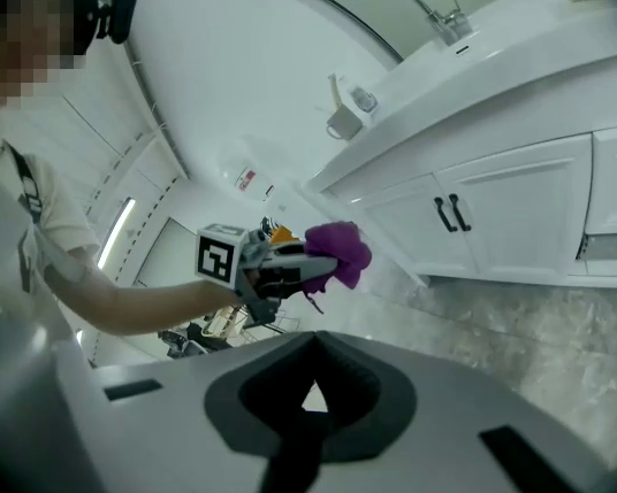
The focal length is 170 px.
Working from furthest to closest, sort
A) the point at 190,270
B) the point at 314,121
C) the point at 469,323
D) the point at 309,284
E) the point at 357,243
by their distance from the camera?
the point at 190,270
the point at 314,121
the point at 469,323
the point at 309,284
the point at 357,243

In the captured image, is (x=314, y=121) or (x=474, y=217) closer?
(x=474, y=217)

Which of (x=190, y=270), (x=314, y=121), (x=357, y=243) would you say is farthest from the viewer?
(x=190, y=270)

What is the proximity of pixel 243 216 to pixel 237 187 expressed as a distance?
8.177 feet

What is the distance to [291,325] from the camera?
1689 mm

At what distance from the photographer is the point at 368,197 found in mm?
460

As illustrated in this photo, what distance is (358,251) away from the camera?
0.20m

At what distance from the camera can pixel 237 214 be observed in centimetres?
378.7

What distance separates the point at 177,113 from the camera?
4.452 ft

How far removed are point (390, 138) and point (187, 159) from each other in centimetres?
356.6

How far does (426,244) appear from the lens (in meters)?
0.50

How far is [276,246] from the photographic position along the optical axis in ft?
0.87

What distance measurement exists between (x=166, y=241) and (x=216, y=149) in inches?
123.03

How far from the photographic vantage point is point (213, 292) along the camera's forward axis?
25.9cm

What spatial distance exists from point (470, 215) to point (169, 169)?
453.5cm

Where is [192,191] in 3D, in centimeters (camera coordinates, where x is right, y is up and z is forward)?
(-270.4, 128.6, 356.8)

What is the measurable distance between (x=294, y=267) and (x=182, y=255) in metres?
4.54

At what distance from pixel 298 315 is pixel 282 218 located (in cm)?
96.6

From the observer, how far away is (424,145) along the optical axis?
9.57 inches

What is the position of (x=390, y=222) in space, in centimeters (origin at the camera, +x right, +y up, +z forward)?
(25.8, 7.6, 51.3)

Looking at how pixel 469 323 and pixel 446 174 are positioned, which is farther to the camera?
pixel 469 323

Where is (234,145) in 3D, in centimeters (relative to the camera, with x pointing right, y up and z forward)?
(-68.9, 93.4, 141.6)

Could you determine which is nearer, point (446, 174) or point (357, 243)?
point (357, 243)
